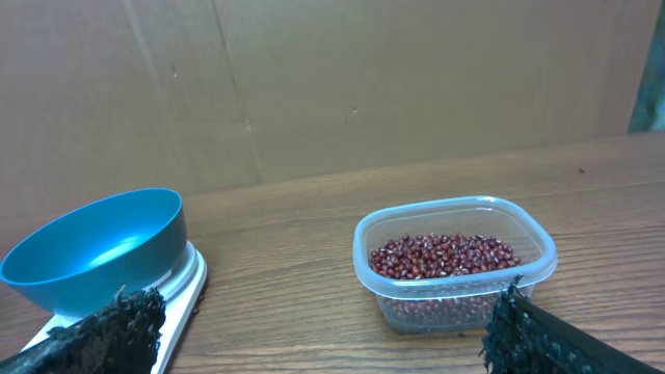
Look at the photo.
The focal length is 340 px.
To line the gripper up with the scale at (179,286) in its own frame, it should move 6.3 inches to the left and 6.7 inches down.
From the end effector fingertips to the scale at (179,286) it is 12.2 inches.
